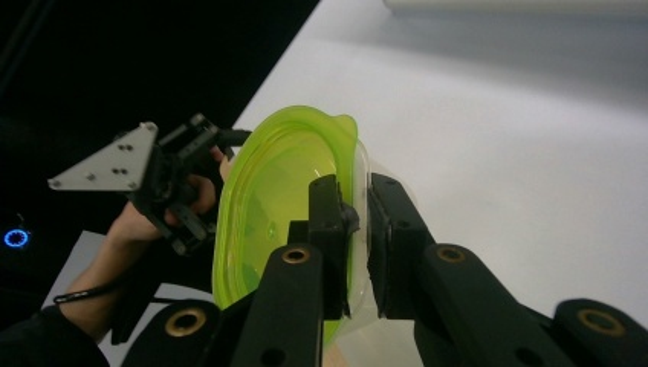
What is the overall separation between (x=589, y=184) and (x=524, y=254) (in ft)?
0.146

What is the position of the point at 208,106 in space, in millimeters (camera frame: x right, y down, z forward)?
(-399, -267, 1152)

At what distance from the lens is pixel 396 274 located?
0.258 feet

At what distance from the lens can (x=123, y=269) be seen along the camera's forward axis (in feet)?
1.408

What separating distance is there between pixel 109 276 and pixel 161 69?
818mm

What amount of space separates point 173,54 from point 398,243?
116.3 cm

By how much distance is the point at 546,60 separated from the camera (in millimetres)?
199

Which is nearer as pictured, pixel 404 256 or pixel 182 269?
pixel 404 256

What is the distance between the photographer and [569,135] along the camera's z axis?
0.173 m

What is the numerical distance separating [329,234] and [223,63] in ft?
3.832

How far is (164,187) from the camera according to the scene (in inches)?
12.89

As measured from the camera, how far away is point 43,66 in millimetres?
912

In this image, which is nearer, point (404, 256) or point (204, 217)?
point (404, 256)

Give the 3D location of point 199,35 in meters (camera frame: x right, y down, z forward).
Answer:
(-0.394, -0.468, 1.051)

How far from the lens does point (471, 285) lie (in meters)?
0.061

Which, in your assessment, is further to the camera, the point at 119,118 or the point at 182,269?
the point at 119,118

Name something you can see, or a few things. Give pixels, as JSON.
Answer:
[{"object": "bowl", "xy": [283, 190]}]

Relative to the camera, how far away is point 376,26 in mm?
353
